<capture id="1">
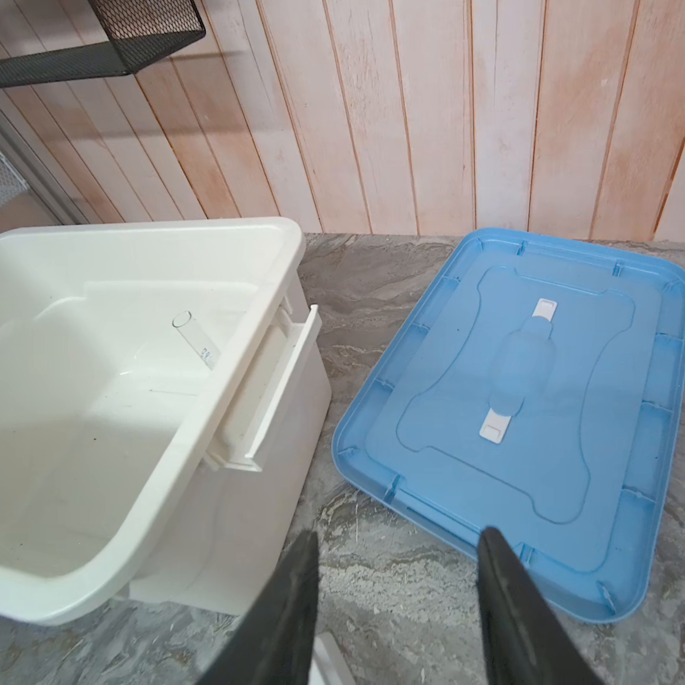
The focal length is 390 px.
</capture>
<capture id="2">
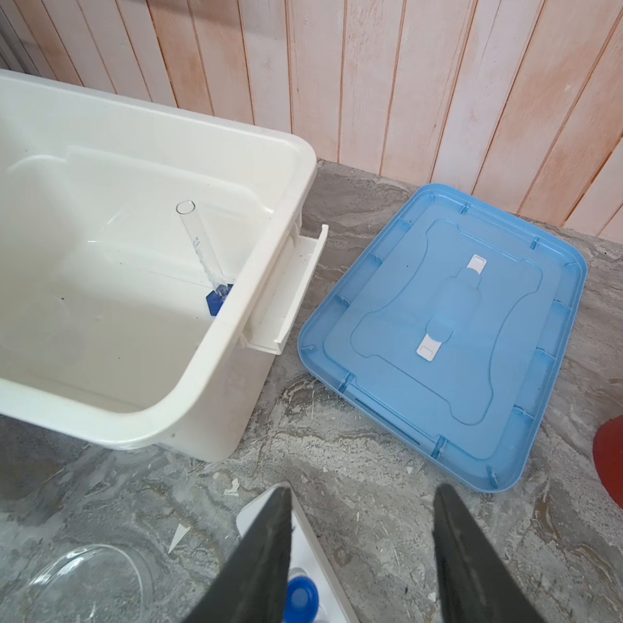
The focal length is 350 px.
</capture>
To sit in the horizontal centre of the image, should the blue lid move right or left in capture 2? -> left
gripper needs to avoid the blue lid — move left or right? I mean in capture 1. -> left
